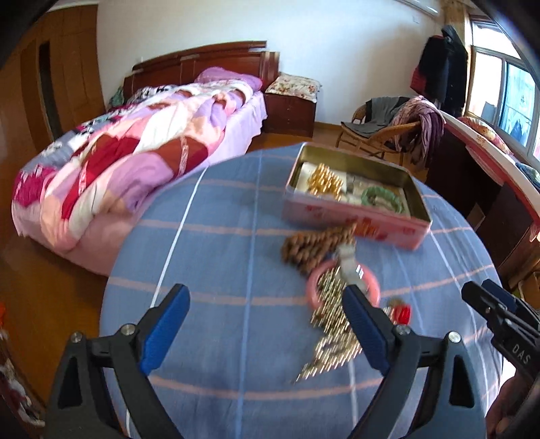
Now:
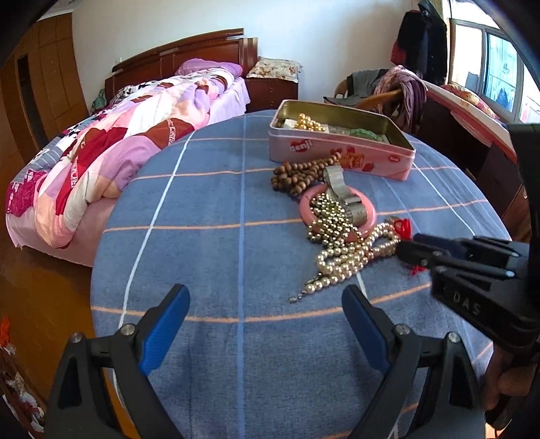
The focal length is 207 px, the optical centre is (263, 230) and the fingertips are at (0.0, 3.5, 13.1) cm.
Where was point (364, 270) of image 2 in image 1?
[358, 356]
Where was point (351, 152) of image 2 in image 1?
[367, 222]
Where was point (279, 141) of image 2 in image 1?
[293, 205]
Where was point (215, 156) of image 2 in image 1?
[226, 208]
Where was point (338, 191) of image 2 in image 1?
[347, 272]
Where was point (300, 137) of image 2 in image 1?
[316, 204]
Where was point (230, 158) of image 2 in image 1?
[241, 214]
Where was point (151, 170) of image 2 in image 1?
[160, 213]
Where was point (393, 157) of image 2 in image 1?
[408, 229]
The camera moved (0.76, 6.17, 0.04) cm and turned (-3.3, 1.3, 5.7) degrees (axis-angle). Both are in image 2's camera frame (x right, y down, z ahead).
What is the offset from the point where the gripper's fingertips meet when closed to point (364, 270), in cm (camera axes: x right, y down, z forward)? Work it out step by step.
In image 1: (358, 356)
Lens distortion: too large to triangulate
Depth by eye ≈ 15.3 cm
Right of the camera ≈ 8.3 cm
Down from the camera ≈ 3.3 cm
From the fingertips = (right, down, depth) − fingertips = (8.3, 3.3, 15.3) − (0.0, 3.5, 13.1) = (8.3, -0.2, 2.2) cm
Between the fingers? no
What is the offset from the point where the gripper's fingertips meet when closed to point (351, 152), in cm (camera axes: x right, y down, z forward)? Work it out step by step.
In image 1: (367, 222)
Lens distortion: too large to triangulate
Depth by eye ≈ 22.7 cm
Right of the camera ≈ 10.9 cm
Down from the camera ≈ -9.6 cm
From the fingertips = (right, down, depth) − fingertips = (10.9, -9.6, 22.7) − (0.0, 3.5, 13.1) = (10.9, -13.1, 9.6) cm
Between the fingers? no
